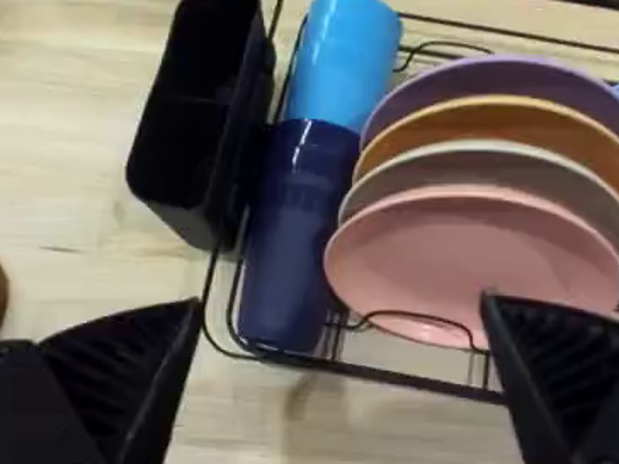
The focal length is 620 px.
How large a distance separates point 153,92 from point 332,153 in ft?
0.385

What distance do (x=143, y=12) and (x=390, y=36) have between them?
23.6 centimetres

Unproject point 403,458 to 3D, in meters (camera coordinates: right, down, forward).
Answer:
(0.067, 0.161, 0.433)

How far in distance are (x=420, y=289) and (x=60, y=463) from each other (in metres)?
0.317

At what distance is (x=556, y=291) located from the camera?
1.269ft

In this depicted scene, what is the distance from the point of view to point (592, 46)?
0.517 metres

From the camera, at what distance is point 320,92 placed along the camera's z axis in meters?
0.425

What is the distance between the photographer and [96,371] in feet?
0.498

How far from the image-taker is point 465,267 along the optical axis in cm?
38.6

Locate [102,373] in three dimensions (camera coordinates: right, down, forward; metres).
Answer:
(-0.050, 0.034, 0.152)

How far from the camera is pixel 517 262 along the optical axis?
37.2 cm

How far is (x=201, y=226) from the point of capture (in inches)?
15.43

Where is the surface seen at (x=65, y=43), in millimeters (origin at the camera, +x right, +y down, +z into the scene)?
(-211, -163, 552)

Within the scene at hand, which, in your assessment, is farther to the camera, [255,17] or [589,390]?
[255,17]

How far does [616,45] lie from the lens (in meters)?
0.536

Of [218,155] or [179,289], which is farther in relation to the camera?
[179,289]

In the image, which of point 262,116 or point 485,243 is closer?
point 485,243

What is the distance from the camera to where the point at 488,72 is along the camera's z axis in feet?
1.090

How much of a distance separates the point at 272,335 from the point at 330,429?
103 mm

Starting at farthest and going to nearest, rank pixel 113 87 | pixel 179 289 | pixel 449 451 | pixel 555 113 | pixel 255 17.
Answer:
pixel 113 87 → pixel 179 289 → pixel 449 451 → pixel 255 17 → pixel 555 113

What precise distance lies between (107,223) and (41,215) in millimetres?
54

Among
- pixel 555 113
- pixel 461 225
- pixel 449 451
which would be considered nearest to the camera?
pixel 555 113
